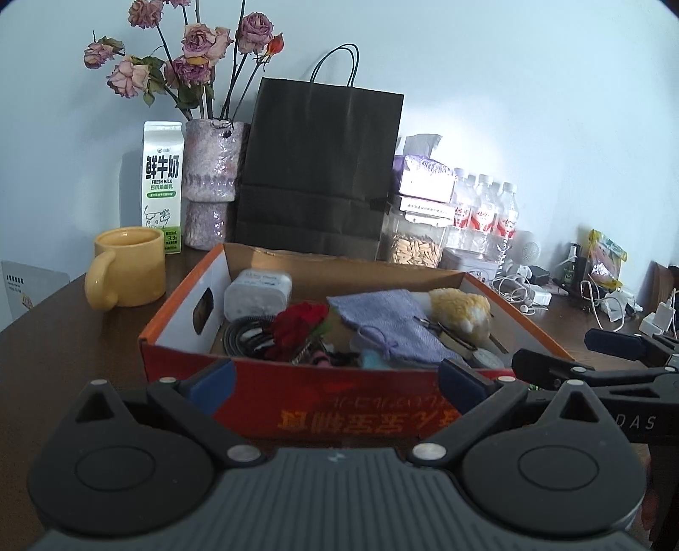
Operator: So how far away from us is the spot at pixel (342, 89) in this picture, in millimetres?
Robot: roughly 473 millimetres
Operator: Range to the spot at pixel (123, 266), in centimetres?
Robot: roughly 29.5 centimetres
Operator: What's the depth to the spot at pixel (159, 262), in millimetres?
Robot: roughly 340 millimetres
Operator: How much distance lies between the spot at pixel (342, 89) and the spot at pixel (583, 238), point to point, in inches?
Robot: roughly 29.1 inches
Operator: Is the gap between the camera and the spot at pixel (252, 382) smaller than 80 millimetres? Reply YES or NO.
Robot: NO
